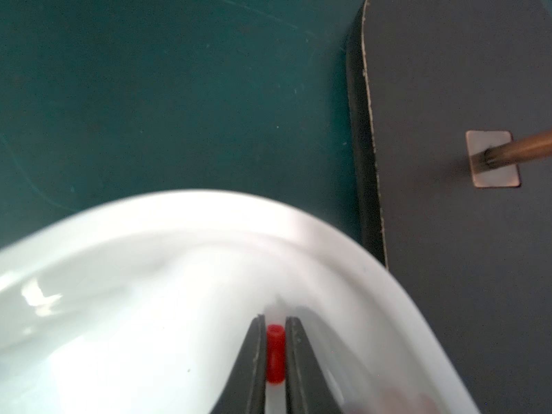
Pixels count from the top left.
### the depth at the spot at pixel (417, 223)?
Roughly 106 mm.

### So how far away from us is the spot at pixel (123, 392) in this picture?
Roughly 88 mm.

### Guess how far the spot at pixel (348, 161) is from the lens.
Roughly 125 mm.

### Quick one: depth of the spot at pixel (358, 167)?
Roughly 117 mm.

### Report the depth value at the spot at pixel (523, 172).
Roughly 118 mm.

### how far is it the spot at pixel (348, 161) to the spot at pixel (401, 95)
Roughly 36 mm.

